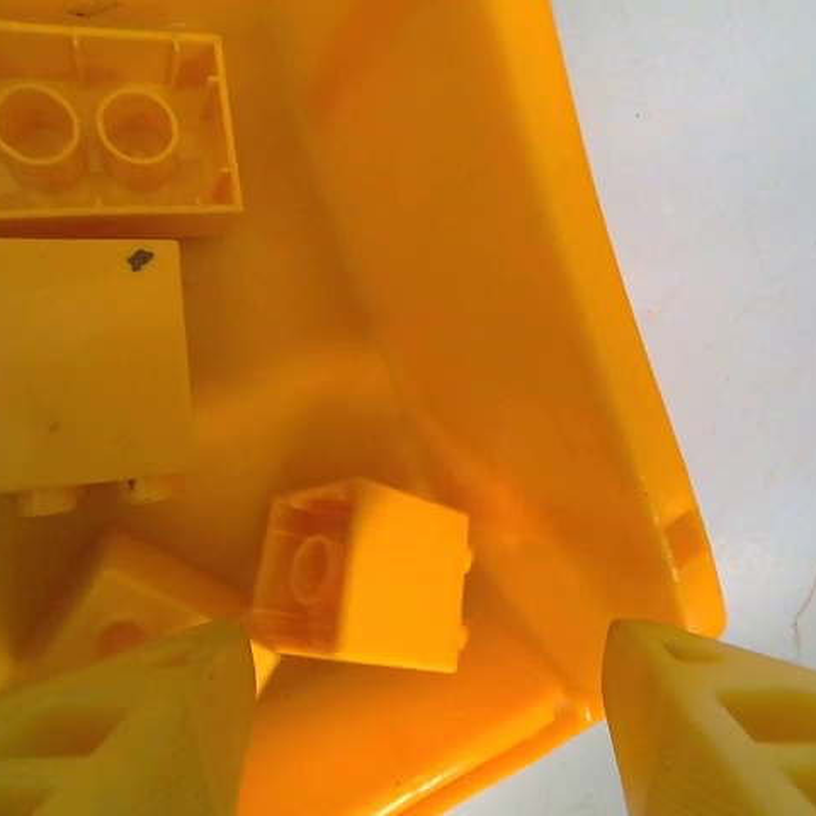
If a cloth were dragged sideways across the view toward the left, which would be the final one it met, the yellow cube brick seen at (368,577) or the hollow-side-up yellow brick seen at (85,128)?
The hollow-side-up yellow brick

Suppose the image is rotated 180 degrees. Which of the hollow-side-up yellow brick seen at (85,128) or the yellow cube brick seen at (368,577) would end up nearer the bottom edge?
The hollow-side-up yellow brick

Would light from a torch held at the hollow-side-up yellow brick seen at (85,128) have to travel right or left across the picture to reach the yellow cube brick seen at (368,577)?
Right

